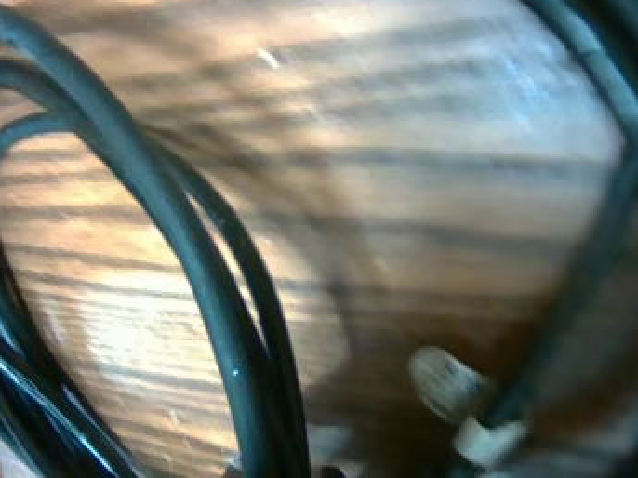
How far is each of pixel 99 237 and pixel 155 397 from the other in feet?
0.118

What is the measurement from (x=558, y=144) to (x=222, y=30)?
1.86 inches

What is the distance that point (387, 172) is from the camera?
0.268 ft

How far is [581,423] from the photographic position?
81 millimetres

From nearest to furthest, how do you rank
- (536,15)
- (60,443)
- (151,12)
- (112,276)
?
(536,15)
(151,12)
(112,276)
(60,443)

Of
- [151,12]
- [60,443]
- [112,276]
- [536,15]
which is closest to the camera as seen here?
[536,15]

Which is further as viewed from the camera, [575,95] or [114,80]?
[114,80]

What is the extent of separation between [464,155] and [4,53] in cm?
8.2

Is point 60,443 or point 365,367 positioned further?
point 60,443

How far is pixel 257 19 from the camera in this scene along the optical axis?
8.3 centimetres

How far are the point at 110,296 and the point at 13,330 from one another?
29 mm

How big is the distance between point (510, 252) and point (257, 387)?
3.8cm

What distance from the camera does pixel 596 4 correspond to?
0.209 feet

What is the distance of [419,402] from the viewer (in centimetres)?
9.3

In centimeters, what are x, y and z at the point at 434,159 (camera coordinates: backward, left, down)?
(-7.8, -1.5, -1.0)

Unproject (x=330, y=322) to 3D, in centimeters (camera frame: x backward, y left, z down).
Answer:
(-9.6, -0.2, 1.3)

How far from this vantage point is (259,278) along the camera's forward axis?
9.2cm

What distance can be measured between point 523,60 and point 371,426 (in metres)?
0.061

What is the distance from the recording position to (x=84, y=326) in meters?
0.127

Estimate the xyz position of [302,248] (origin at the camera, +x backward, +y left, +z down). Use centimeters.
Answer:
(-9.3, 0.3, 0.2)

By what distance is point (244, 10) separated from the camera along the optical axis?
8.3 centimetres

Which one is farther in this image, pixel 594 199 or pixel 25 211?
pixel 25 211

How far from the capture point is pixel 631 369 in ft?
0.248
